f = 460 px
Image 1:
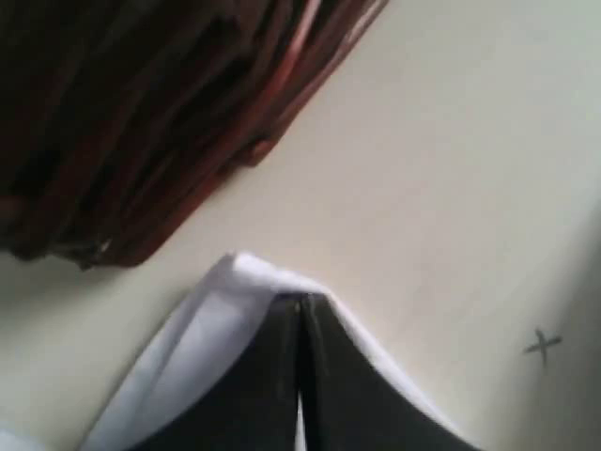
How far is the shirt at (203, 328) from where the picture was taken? 5.1 inches.
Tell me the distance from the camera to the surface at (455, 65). 5.3 inches.
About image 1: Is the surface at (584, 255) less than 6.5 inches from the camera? Yes.
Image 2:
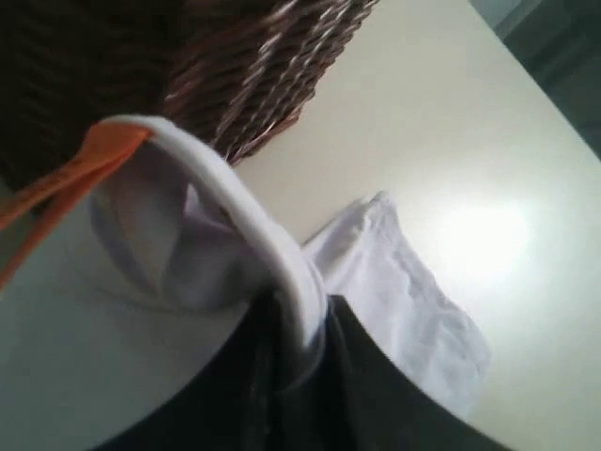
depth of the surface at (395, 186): 19.8 inches.
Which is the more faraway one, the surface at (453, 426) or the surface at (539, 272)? The surface at (539, 272).
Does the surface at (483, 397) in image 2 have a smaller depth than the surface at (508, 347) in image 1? No.
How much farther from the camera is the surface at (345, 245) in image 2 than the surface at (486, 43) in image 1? 11.5 inches.
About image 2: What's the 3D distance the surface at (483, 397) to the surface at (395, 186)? 8.6 inches.
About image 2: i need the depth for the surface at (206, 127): 10.0 inches.
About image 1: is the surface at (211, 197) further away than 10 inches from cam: No.
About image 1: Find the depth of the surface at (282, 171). 5.4 inches.
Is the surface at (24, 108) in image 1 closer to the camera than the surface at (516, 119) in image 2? Yes.
